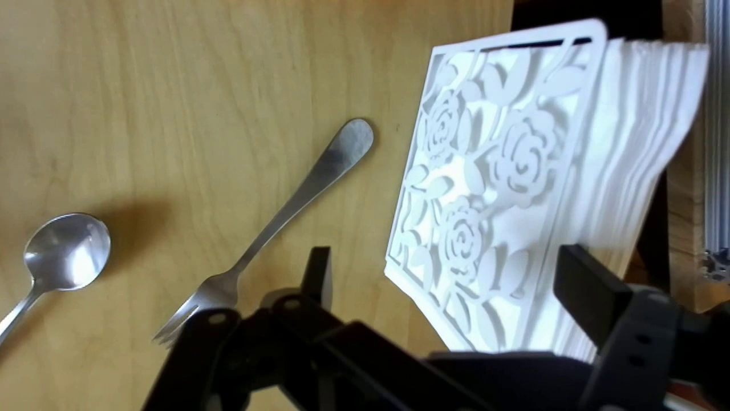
The surface at (x=189, y=76) lies at roughly 0.251m from the camera.
The range offset of the white cut-out floral holder seen at (x=522, y=162) beyond the paper towels seen at (x=639, y=132) is 0.035m.
The distance between the lens and the surface at (x=662, y=148) is 0.143m.
